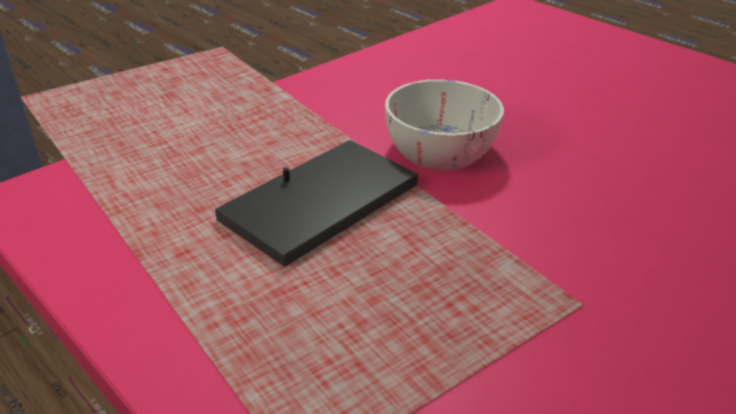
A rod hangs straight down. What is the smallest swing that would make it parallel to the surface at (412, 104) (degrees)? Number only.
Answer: 14
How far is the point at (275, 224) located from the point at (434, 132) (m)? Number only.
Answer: 0.156
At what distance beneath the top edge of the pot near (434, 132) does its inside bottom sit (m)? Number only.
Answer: 0.041
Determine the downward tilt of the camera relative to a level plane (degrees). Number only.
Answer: 36
